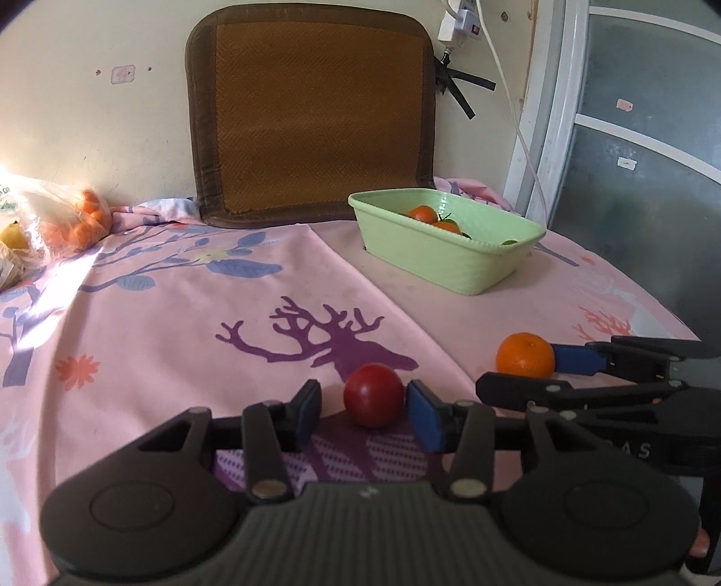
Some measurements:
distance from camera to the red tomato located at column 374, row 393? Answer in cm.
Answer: Approximately 13.9 cm.
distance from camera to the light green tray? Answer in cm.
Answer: Approximately 26.3 cm.
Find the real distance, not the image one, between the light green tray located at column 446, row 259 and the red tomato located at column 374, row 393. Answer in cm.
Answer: The distance is about 15.7 cm.
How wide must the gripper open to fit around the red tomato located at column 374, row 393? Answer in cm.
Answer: It's about 2.7 cm across.
